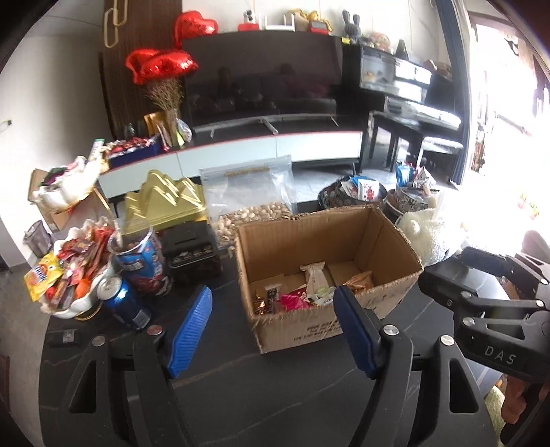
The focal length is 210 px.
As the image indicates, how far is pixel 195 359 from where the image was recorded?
0.950ft

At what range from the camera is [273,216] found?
52.5cm

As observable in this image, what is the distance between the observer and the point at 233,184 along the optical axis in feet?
1.464

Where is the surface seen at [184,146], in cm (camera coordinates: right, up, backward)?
(-57.8, 57.1, -121.5)

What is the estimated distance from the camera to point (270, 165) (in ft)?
1.450

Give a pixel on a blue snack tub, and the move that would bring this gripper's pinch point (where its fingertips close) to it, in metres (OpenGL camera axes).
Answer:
[141, 261], offset (-0.225, -0.013, -0.181)

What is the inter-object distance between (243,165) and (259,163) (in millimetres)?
33

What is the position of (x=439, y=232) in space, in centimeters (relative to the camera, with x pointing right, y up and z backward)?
(36.4, 0.3, -35.6)

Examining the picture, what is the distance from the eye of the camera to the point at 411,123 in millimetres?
1298

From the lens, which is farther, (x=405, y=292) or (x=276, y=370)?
(x=276, y=370)

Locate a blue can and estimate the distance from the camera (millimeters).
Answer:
(124,303), 271 millimeters

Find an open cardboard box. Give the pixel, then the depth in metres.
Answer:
(388, 241), 0.301 metres

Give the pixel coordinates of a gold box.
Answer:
[165, 203]

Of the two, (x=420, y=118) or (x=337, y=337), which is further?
(x=420, y=118)

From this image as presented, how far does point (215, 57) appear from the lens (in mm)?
1020

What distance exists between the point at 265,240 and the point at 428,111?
1806 millimetres

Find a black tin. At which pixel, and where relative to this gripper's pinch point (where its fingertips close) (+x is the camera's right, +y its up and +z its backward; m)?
(193,251), offset (-0.152, 0.001, -0.254)

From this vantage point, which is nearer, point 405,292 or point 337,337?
point 405,292

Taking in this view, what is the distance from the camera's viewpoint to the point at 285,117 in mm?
1453

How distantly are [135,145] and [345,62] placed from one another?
1687mm

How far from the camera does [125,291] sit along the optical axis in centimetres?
27.9

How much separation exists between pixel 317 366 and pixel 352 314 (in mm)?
255
